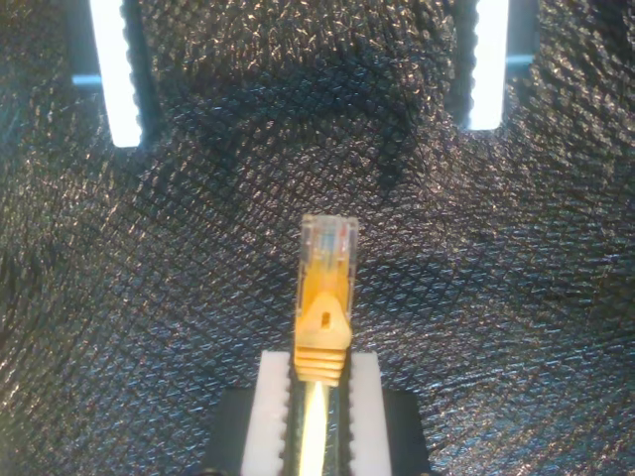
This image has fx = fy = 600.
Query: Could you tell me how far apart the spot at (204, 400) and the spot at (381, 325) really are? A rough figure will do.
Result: 5 inches
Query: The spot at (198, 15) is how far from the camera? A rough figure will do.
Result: 17 inches
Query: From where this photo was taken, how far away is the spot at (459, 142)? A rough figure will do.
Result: 16 inches
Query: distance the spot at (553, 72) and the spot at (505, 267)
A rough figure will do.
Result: 5 inches
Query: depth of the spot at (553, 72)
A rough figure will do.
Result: 16 inches
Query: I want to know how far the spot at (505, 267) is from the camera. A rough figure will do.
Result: 15 inches
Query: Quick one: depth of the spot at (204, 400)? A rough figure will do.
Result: 15 inches
